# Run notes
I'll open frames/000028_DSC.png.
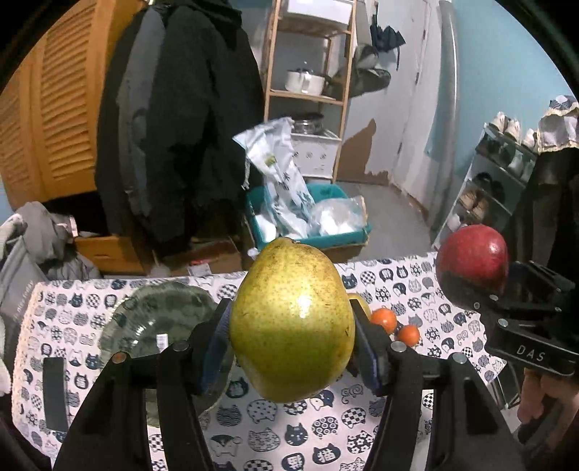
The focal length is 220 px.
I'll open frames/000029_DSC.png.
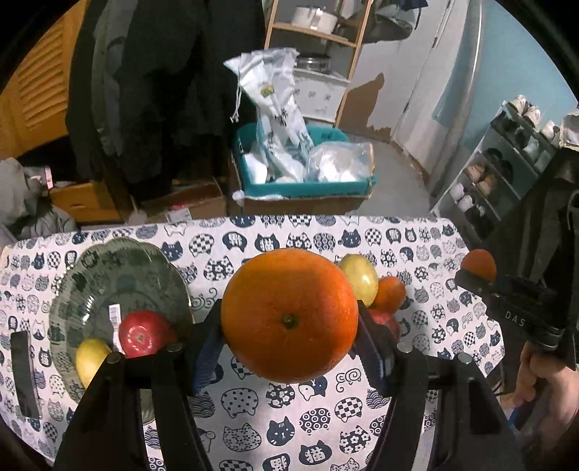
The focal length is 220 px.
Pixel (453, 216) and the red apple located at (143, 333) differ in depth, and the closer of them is the red apple located at (143, 333).
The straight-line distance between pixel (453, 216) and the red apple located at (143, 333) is 145 cm.
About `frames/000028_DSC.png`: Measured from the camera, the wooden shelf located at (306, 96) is 66 cm away.
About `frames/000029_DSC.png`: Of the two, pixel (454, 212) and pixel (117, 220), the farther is pixel (454, 212).
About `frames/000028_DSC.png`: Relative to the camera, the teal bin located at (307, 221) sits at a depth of 66 cm.
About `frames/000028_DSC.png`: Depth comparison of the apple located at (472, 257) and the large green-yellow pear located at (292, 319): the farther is the apple.
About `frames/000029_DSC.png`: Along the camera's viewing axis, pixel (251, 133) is 56 cm out.
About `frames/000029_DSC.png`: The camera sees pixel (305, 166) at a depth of 54 cm.
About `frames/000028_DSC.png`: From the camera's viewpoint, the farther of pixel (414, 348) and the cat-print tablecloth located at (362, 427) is pixel (414, 348).
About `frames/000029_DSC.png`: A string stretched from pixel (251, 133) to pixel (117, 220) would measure 61 cm.
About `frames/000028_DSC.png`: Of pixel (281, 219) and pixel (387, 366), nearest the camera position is pixel (387, 366).
